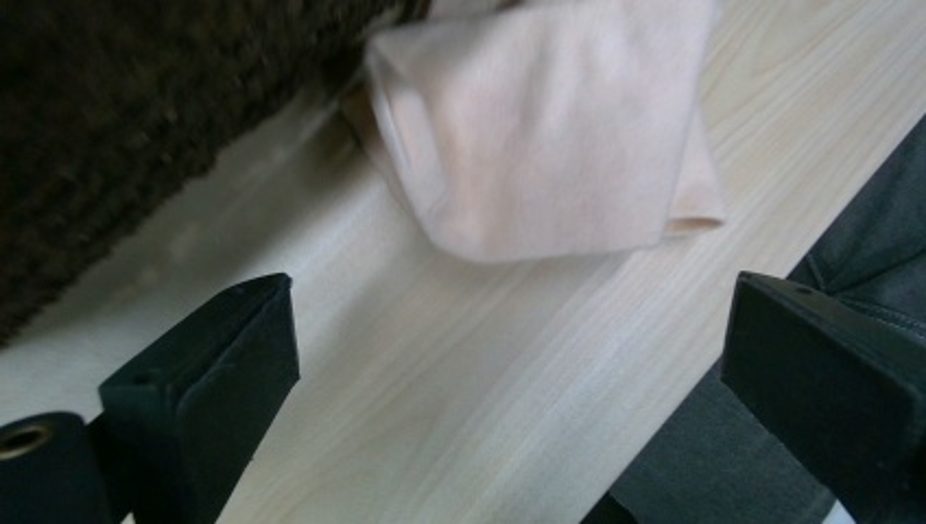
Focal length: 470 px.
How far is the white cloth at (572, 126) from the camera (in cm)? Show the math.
Actual span ≈ 9.6 cm
Opposite edges: (385, 143), (696, 115)
Span in the image = √((696 − 385)² + (143 − 115)²) = 312 px
Distance from the camera = focal length × actual span / span in the image = 470 × 9.6 / 312 = 14.5 cm
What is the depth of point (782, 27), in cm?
19.2
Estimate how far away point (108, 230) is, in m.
0.130
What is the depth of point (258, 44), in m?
0.114
